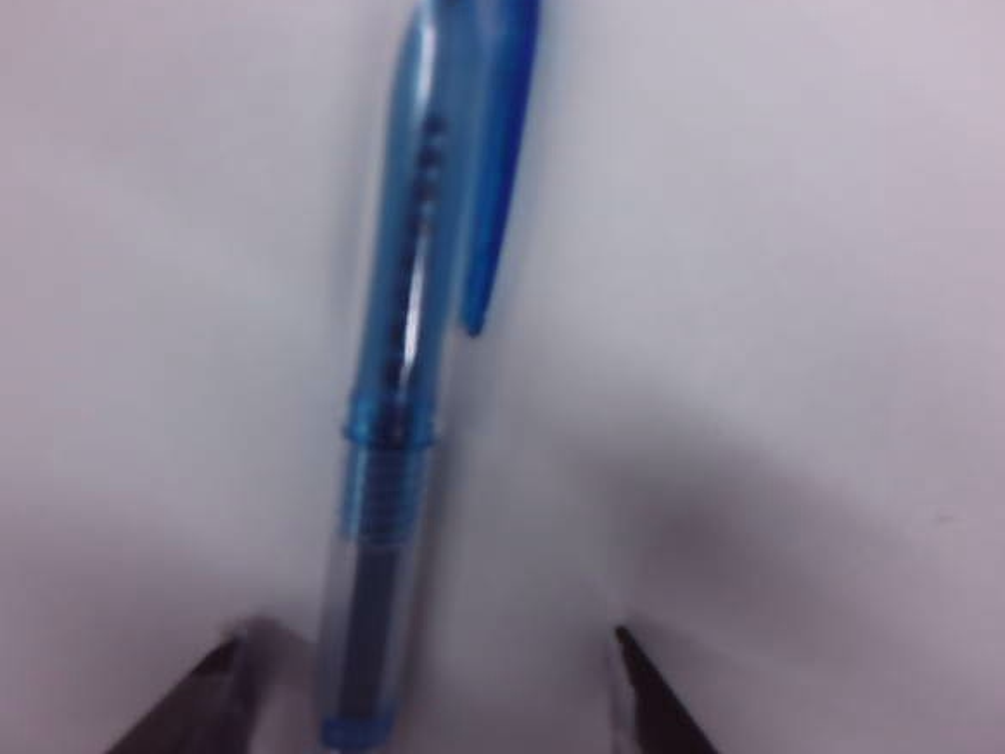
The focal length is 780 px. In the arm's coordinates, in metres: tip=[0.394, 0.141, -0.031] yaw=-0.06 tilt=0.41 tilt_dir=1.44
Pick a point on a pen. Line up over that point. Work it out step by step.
Pen: pixel (464, 66)
Where the gripper would land: (440, 592)
Offset right in the picture ≈ 0.003 m
Offset up in the picture ≈ 0.066 m
Picture right, in the arm's axes = (cos(yaw), sin(yaw)) = (cos(-0.06), sin(-0.06)) = (0.998, -0.060)
Picture up, in the arm's axes = (-sin(yaw), cos(yaw)) = (0.060, 0.998)
Move = offset right × picture right + offset up × picture up = 0.003 × (0.998, -0.060) + 0.066 × (0.060, 0.998) = (0.007, 0.066) m
Goal = tip + move = (0.394, 0.141) + (0.007, 0.066) = (0.401, 0.207) m
Distance to move = √(0.007² + 0.066²) = 0.066 m
Lined up already (within 0.02 m)? 0.066 ≥ 0.02, so no
